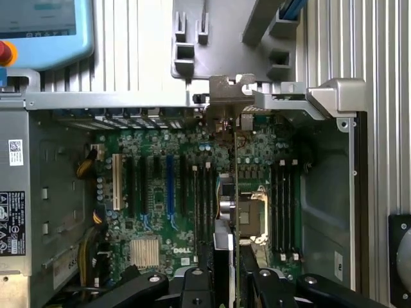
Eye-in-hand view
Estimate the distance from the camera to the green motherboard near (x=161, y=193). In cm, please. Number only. 39.8
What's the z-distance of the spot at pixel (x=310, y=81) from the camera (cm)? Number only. 42.7
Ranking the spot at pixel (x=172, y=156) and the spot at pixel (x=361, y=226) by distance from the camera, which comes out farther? spot at pixel (x=172, y=156)
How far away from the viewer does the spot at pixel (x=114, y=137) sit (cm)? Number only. 39.6
